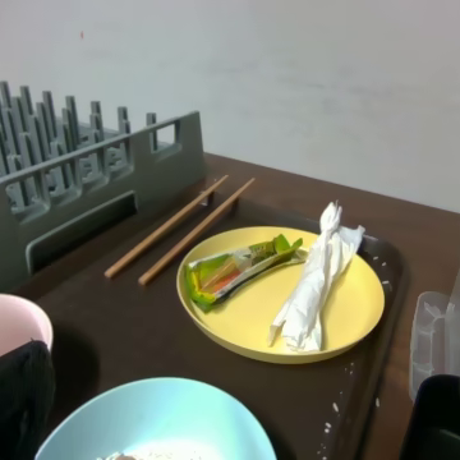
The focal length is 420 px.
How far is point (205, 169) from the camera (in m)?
0.617
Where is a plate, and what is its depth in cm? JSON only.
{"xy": [234, 325], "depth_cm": 34.3}
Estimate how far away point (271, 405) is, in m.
0.282
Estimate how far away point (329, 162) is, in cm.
62.4
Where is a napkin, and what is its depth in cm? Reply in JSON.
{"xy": [334, 249], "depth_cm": 40.6}
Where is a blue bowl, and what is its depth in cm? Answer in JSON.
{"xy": [169, 409], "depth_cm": 23.9}
